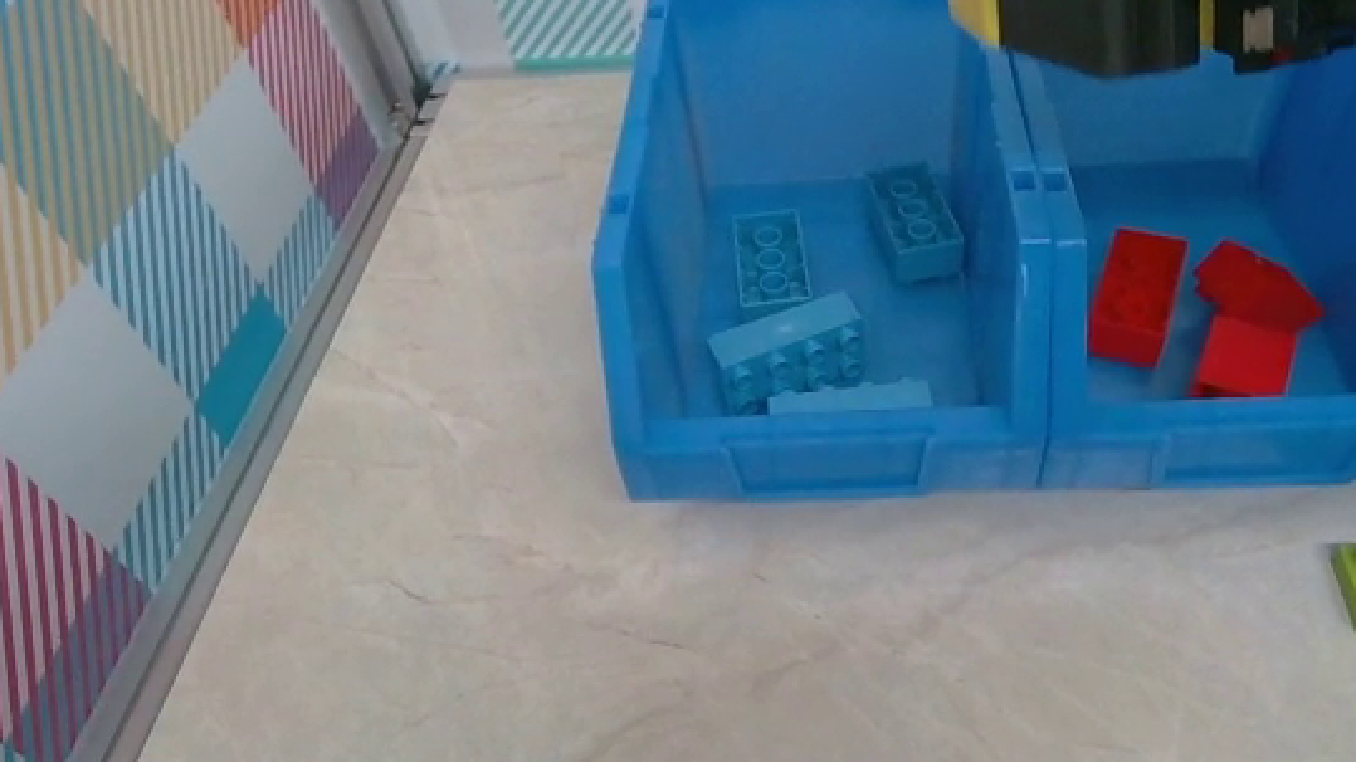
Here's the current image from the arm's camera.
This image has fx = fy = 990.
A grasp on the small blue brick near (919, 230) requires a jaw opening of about 36 mm.
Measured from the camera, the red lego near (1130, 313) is 412 mm away.
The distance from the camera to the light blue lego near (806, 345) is 407 mm.
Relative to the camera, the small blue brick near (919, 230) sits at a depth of 466 mm.
